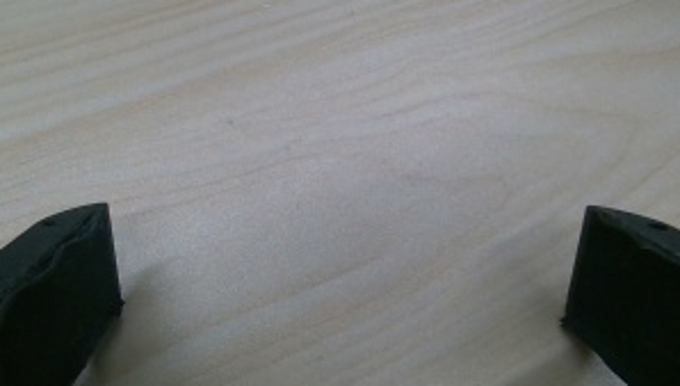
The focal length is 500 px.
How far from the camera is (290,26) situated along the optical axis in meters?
0.133

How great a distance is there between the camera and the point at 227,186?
4.29 inches

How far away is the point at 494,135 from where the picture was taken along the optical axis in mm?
120

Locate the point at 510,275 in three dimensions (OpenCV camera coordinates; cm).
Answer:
(3.4, 1.7, 10.4)

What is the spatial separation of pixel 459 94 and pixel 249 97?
5.2 cm

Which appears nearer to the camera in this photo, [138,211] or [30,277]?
[30,277]

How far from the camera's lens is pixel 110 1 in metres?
0.134

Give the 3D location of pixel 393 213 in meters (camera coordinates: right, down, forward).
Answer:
(0.011, 0.004, 0.109)

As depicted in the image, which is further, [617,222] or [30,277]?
[617,222]

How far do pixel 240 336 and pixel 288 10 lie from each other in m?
0.088

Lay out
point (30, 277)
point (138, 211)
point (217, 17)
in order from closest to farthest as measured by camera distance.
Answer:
point (30, 277), point (138, 211), point (217, 17)

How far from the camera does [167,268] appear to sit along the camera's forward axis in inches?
3.90

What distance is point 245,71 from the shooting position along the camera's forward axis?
0.125 m

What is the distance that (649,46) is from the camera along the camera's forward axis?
0.137 meters

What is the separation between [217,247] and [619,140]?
0.096m

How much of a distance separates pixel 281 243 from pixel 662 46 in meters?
0.113

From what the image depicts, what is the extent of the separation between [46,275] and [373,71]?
0.090 metres

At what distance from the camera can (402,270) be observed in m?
0.103

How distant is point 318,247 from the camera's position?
0.104m

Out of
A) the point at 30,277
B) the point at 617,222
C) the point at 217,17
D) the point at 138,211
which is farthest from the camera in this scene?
the point at 217,17

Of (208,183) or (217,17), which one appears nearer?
(208,183)

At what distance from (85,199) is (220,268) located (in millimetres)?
35

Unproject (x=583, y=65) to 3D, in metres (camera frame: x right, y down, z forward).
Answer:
(0.062, -0.033, 0.132)
